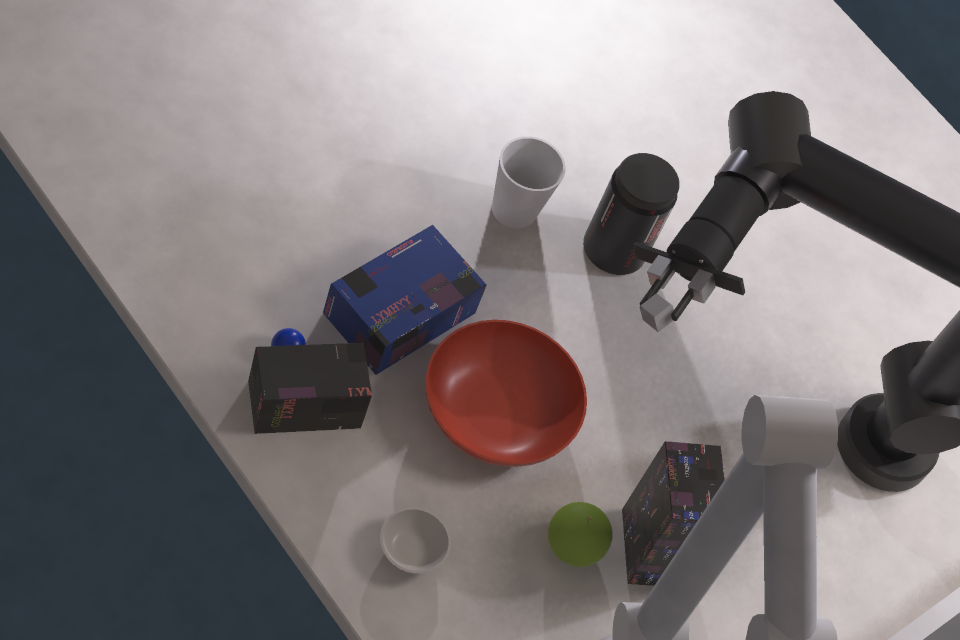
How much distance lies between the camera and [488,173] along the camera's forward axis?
234.0 cm

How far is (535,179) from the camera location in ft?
7.56

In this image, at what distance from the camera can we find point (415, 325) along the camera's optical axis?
211.9 centimetres

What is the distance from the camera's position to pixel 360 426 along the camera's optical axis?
2103 mm

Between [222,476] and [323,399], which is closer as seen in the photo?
[323,399]

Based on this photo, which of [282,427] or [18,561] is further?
[18,561]

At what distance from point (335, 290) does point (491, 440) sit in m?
0.25

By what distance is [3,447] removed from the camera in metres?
3.00

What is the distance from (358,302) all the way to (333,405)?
0.14 meters

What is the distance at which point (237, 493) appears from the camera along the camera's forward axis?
304.7cm

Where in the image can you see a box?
[404,298]

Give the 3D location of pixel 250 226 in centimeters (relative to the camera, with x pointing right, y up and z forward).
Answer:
(-27.3, 11.1, 222.0)

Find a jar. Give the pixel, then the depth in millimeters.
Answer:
(631, 212), 2188 millimeters

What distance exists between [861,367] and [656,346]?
26.5cm

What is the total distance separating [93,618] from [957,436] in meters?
1.41

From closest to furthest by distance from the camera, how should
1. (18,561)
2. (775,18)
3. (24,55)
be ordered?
(24,55) → (775,18) → (18,561)

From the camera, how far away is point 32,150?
7.252 ft

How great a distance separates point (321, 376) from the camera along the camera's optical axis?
2.04 metres

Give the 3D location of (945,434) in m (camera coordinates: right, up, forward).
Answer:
(0.529, -0.130, 2.116)
